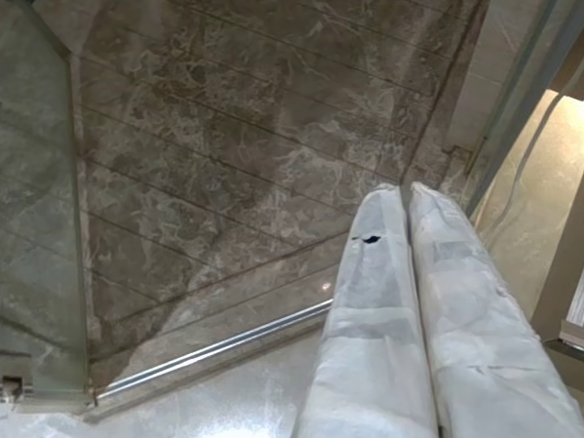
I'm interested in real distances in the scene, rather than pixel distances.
Query: How far is pixel (x=340, y=201) located from pixel (x=241, y=138)? Tell me briefly.
Result: Around 184 mm, point to point.
Query: Let me know the depth of pixel (x=111, y=428). Answer in a sentence.
Result: It's roughly 879 mm from the lens.
Query: how far pixel (x=111, y=428) from pixel (x=282, y=227)
Tell me briefly.
Result: approx 365 mm
Query: Quick one: depth of pixel (x=241, y=138)? Answer in a sentence.
Result: It's 993 mm away.
Query: What distance is pixel (x=112, y=31) from the camera at? Tell me briefly.
Result: 1055 mm or so.
Query: At what distance from the camera does pixel (x=282, y=227) appear? Tell me briefly.
Result: 950 mm, roughly.
Query: Does the gap between the lens and pixel (x=340, y=201) exceed 2000 mm? Yes or no?
Result: No
